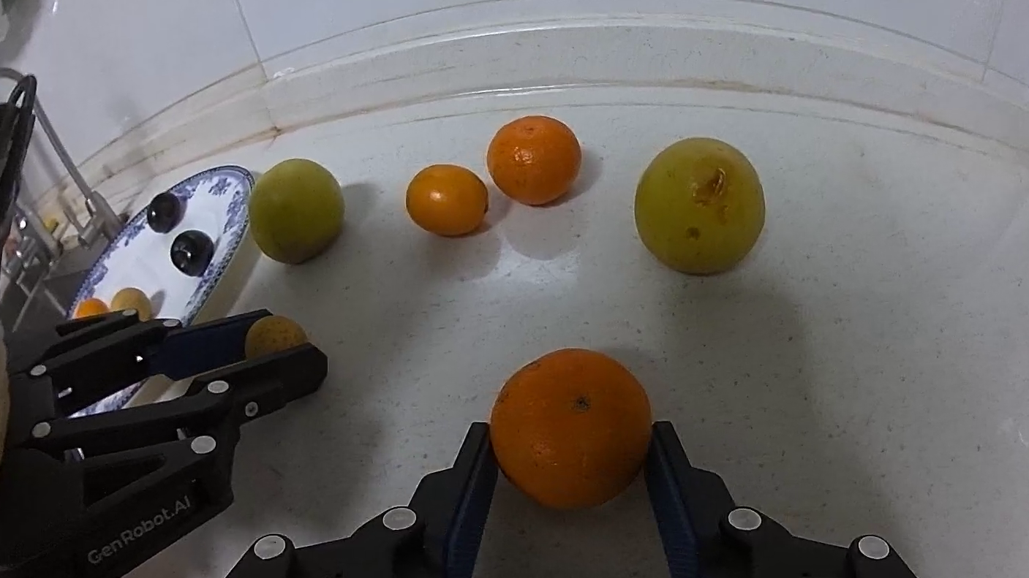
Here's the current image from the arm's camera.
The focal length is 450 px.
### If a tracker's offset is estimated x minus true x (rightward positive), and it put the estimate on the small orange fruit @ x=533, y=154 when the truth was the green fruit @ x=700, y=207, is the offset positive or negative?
negative

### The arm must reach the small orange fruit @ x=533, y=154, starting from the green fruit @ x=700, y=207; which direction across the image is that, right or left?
left

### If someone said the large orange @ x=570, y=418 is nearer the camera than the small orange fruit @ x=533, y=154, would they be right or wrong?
right

